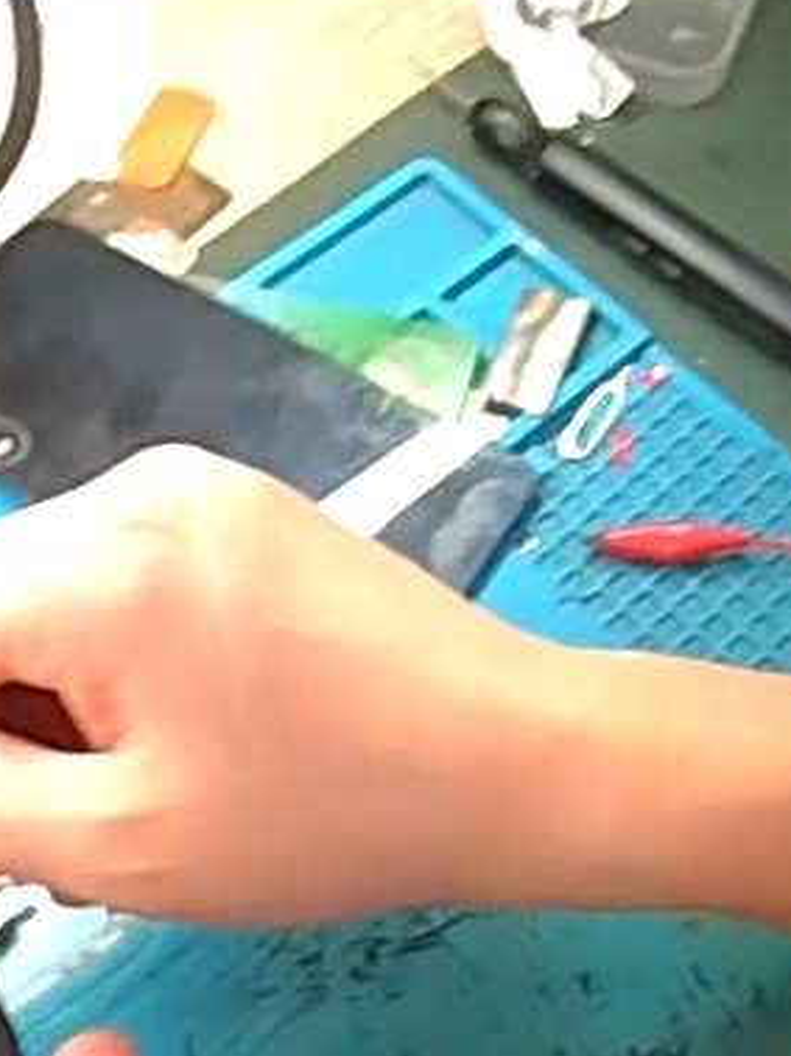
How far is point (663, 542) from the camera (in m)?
0.376
